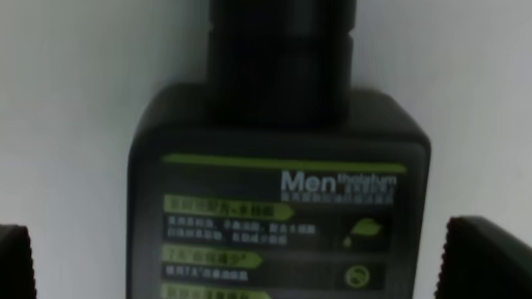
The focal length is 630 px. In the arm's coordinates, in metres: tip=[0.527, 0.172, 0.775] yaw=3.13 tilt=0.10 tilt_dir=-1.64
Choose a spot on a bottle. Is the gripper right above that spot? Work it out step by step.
Bottle: at (277, 229)
Spot straight below the gripper: (235, 216)
Offset right in the image ~ 0.009 m
Offset up in the image ~ -0.004 m
Image right, in the arm's axes = (cos(yaw), sin(yaw)) = (cos(3.13), sin(3.13)) = (-1.000, 0.012)
Image up, in the arm's axes = (-sin(yaw), cos(yaw)) = (-0.012, -1.000)
Move = offset right * image right + offset up * image up = 0.009 * (-1.000, 0.012) + (-0.004) * (-0.012, -1.000) = (-0.009, 0.004) m
New position = tip + move = (0.527, 0.172) + (-0.009, 0.004) = (0.518, 0.176) m
Length of the move = sqrt((-0.009)**2 + 0.004**2) = 0.010 m
Lined up (within 0.02 m)? 0.010 < 0.02, so yes
